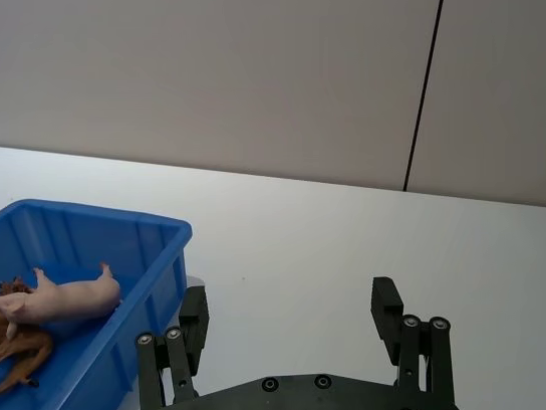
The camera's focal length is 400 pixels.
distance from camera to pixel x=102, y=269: 35cm
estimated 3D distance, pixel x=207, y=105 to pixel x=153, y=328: 33cm
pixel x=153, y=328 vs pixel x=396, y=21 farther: Pixel x=396, y=21
